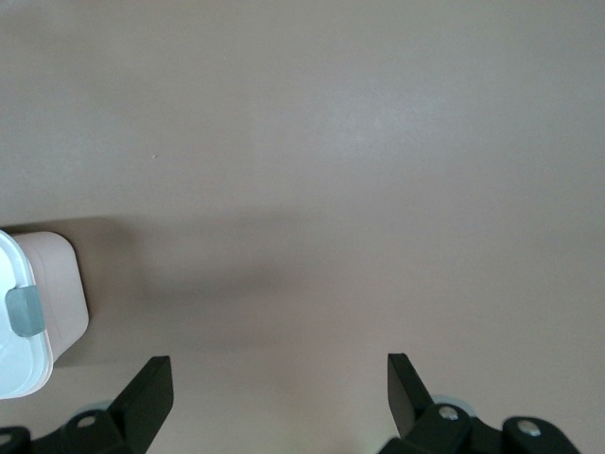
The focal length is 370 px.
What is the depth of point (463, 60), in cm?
53.9
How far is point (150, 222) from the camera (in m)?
0.60
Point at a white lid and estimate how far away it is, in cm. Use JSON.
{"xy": [25, 355], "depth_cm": 48.1}
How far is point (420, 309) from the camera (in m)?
0.61
